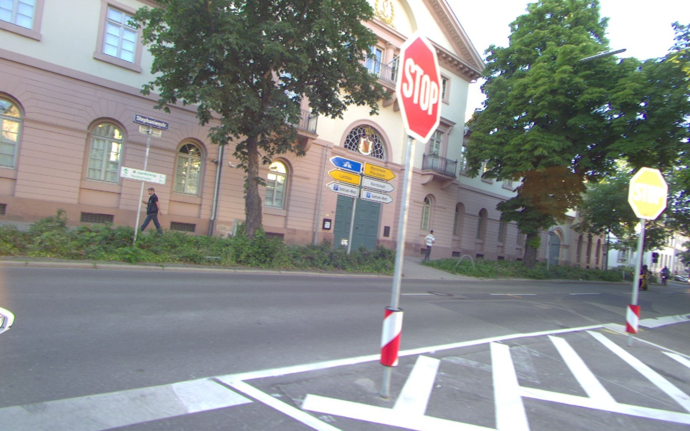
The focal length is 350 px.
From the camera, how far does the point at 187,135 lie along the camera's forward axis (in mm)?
15288

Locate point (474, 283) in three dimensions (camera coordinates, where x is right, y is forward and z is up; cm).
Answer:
(540, 1495, -237)

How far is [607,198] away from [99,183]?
35.1m

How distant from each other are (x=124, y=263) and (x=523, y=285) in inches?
634

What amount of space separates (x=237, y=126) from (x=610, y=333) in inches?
409

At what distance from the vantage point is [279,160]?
57.5ft

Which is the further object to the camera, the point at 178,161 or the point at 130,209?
the point at 178,161

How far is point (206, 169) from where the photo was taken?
52.2 feet

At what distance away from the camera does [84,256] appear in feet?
27.4

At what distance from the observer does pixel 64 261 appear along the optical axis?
7965 mm

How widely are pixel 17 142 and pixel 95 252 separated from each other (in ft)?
24.1

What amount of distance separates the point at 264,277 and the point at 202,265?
5.96 feet

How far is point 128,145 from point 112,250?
259 inches

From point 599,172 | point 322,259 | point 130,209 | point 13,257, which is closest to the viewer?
point 13,257

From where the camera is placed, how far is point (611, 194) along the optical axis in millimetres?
29093

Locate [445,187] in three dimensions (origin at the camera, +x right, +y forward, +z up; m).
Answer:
(6.68, 23.92, 2.46)

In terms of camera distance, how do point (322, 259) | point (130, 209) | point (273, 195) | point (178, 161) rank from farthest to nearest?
point (273, 195) → point (178, 161) → point (130, 209) → point (322, 259)

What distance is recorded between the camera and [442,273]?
17.2 metres

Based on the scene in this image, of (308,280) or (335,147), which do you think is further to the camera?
(335,147)

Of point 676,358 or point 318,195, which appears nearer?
point 676,358

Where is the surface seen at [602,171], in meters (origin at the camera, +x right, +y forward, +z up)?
(15.68, 21.68, 3.14)

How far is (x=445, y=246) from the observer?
2496cm

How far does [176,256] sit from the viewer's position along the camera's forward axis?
9.66m
